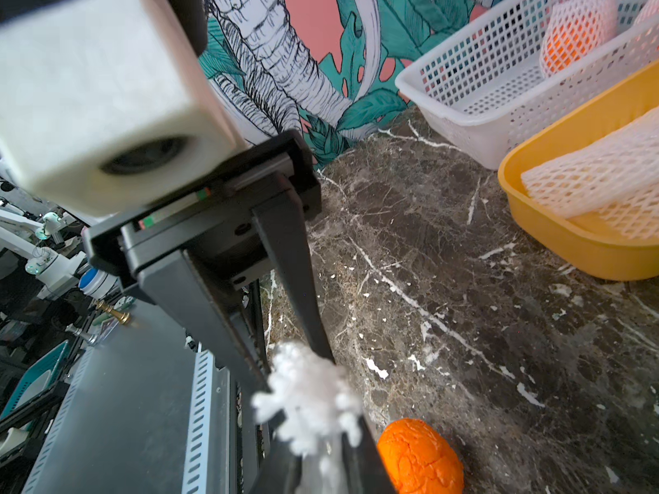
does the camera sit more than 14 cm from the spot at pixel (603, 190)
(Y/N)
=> Y
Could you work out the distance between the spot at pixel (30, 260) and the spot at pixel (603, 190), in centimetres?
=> 151.3 cm
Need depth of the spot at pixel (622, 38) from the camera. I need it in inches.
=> 11.3 in
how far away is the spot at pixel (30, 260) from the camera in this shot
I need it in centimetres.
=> 96.7 cm
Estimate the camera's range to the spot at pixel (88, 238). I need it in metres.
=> 0.108 m
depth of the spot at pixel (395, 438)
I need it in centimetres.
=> 20.6 cm
